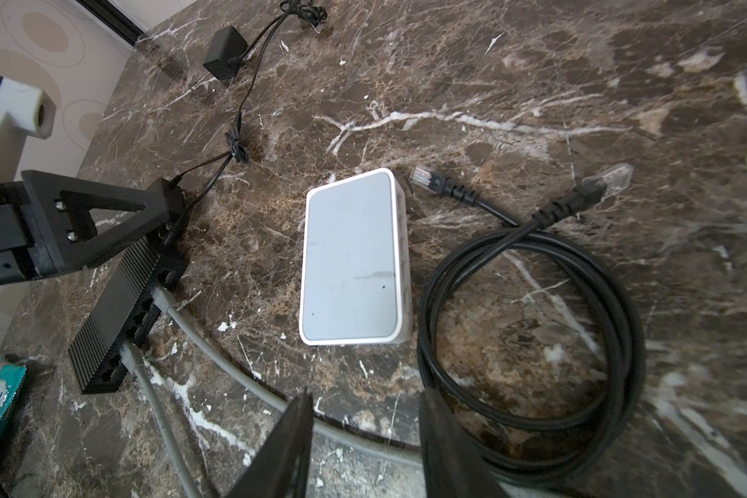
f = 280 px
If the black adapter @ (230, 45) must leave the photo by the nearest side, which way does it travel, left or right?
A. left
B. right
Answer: A
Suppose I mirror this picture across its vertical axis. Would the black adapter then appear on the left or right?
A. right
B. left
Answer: A
